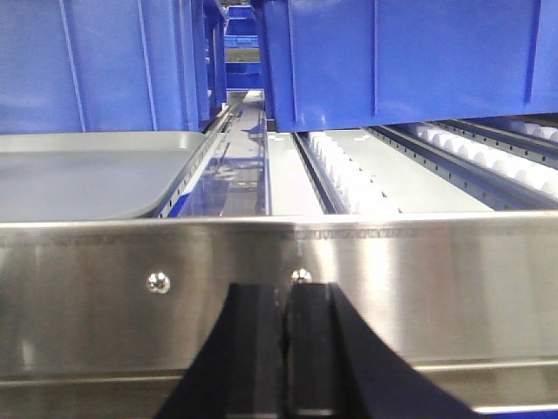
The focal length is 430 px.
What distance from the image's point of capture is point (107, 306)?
183mm

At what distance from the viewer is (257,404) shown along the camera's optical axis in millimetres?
65

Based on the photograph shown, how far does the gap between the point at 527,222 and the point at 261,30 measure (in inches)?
17.03

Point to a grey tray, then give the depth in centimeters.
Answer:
[88, 175], 34.1 centimeters

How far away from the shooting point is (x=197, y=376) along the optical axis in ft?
0.241

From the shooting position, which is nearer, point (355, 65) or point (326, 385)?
point (326, 385)

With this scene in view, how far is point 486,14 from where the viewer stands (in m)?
0.524

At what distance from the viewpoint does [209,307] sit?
0.600 ft

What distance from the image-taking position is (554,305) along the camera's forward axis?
190mm

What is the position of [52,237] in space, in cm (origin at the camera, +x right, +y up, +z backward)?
(-9.2, -1.8, -17.8)

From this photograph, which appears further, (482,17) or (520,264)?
(482,17)

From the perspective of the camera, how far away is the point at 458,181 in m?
0.470

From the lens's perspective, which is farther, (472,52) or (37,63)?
(472,52)

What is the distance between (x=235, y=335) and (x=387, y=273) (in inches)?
4.50

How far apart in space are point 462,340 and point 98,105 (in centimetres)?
36.8

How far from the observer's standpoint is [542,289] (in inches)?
7.42

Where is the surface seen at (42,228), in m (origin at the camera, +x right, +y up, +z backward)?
(-0.096, -0.013, -0.177)

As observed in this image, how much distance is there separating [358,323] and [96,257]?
12.9 centimetres
